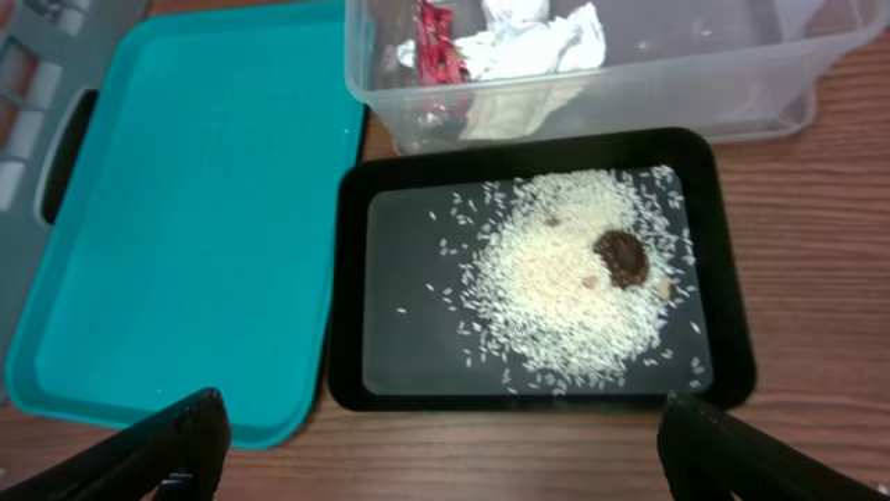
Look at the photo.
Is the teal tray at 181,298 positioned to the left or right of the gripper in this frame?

Hmm, left.

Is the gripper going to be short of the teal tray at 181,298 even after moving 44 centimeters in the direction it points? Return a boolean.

False

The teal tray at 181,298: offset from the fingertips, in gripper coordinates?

Go 23.2 centimeters left, 13.4 centimeters down and 27.0 centimeters forward.

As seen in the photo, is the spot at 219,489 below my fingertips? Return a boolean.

True.

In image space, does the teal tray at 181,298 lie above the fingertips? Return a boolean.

True.

